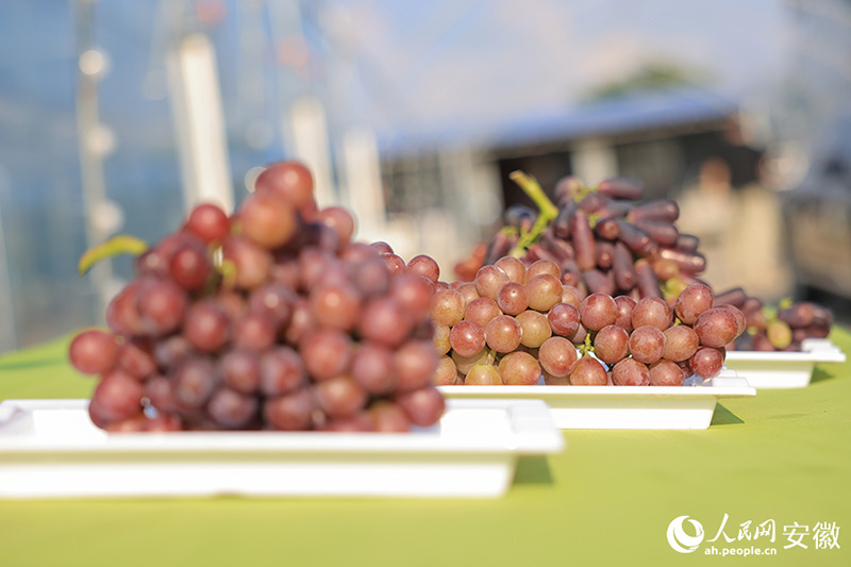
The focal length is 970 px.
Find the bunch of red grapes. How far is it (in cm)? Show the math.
Pixel: (267, 324)
Endpoints: (72, 340), (427, 315)
Size in pixels = √((427 - 72)² + (340 - 315)²) = 356 px
Actual size ≈ 15.4 cm
Distance from the camera = focal length · actual size / size in pixels = 970 · 15.4 / 356 = 42.0 cm
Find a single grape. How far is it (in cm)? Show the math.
Pixel: (287, 183)
Endpoints: (257, 176), (312, 192)
Size in pixels = √((312 - 257)² + (192 - 176)²) = 57 px
Actual size ≈ 2.5 cm
Distance from the camera = focal length · actual size / size in pixels = 970 · 2.5 / 57 = 42.5 cm
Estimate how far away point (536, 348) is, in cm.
57.8
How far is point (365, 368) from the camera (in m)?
0.415
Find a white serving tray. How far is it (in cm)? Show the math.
Pixel: (621, 401)
Endpoints: (438, 388), (753, 395)
Size in pixels = √((753 - 438)² + (395 - 388)²) = 315 px
Actual size ≈ 17.4 cm
Distance from the camera = focal length · actual size / size in pixels = 970 · 17.4 / 315 = 53.6 cm
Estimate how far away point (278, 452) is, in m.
0.413
